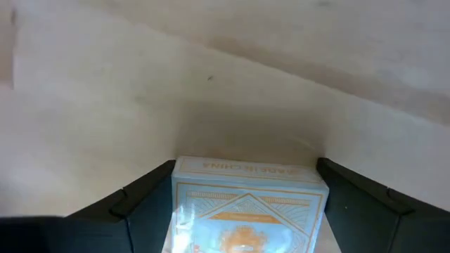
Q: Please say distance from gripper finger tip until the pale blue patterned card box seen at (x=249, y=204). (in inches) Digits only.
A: 1.0
